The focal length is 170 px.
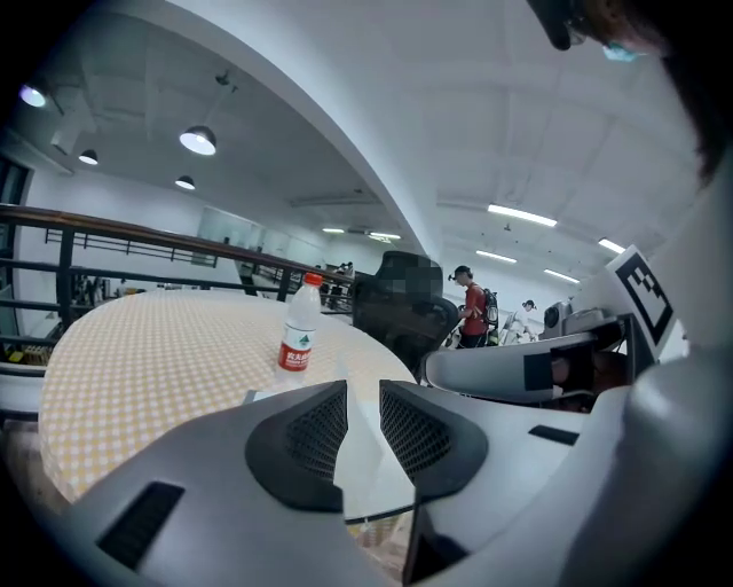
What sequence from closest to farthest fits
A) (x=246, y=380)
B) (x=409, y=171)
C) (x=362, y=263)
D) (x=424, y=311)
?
(x=246, y=380) < (x=424, y=311) < (x=409, y=171) < (x=362, y=263)

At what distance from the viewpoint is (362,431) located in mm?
232

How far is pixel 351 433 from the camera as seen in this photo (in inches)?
8.75

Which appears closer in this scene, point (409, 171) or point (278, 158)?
point (409, 171)

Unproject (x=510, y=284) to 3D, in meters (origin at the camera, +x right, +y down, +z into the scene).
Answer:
(4.156, -0.275, 4.123)

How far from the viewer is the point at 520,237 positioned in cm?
352.5

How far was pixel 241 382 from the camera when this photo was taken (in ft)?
0.848

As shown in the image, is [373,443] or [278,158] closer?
[373,443]

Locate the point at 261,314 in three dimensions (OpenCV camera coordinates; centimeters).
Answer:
(-41.0, 8.0, 62.2)

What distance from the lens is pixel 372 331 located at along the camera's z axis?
0.865 metres

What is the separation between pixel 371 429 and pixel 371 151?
2.032 m

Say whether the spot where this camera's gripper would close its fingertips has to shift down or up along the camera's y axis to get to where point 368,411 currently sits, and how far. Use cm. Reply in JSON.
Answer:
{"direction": "down", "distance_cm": 16.2}

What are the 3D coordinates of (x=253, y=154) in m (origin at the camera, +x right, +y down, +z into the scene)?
(-2.459, -3.088, 2.778)

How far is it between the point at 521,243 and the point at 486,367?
19.169 feet

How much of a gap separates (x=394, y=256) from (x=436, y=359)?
685mm

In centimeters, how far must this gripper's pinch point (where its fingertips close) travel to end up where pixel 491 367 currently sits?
7.0

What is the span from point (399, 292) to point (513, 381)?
63.5cm

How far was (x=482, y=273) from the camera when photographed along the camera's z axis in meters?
4.549

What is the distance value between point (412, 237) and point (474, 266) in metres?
2.771

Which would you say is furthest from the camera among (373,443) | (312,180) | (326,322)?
(312,180)

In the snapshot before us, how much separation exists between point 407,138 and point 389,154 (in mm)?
574

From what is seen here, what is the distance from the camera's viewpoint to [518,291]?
4.001 meters

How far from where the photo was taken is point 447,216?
401.4 centimetres

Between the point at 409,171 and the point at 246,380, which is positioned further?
the point at 409,171

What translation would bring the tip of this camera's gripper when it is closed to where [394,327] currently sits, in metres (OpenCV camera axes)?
(0.126, 0.099, 0.676)

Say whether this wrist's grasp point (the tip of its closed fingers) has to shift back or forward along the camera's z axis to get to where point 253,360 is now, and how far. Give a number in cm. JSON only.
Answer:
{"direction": "forward", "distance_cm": 22.7}

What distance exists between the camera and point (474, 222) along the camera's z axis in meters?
3.847
